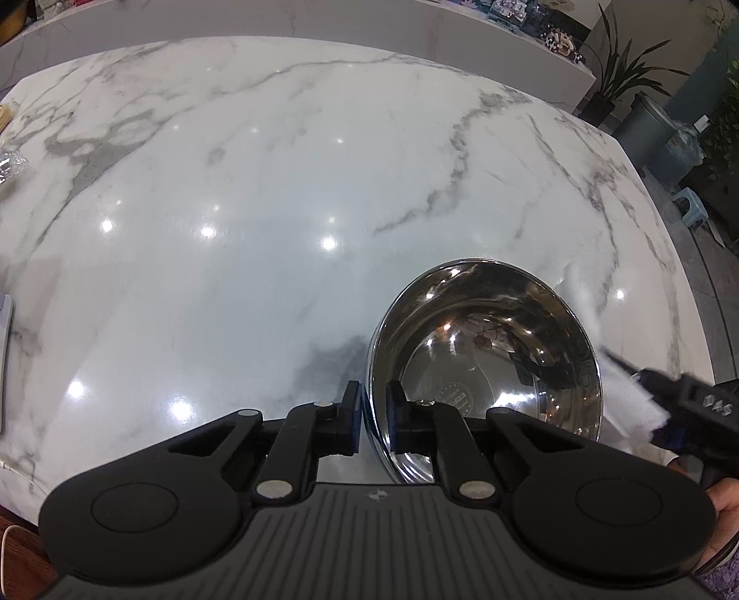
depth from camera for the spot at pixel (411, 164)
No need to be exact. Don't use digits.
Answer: two hundred eighty-six millimetres
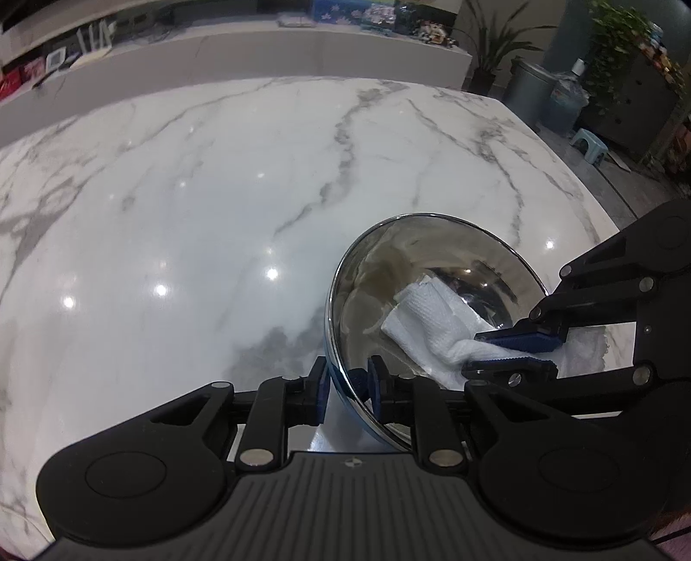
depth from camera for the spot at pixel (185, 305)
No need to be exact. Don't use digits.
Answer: one hundred ninety-four millimetres
